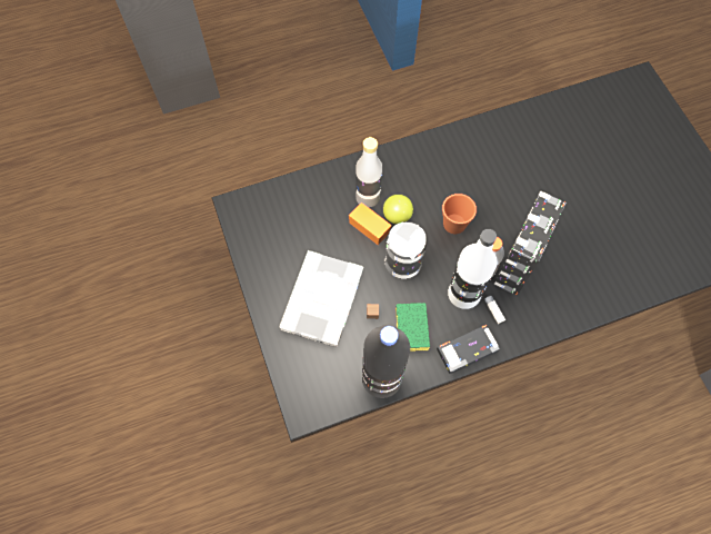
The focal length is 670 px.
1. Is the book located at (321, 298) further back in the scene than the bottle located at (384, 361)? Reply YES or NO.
YES
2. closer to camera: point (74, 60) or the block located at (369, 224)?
It's the block located at (369, 224).
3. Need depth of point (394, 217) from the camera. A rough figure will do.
It's roughly 1.6 meters from the lens.
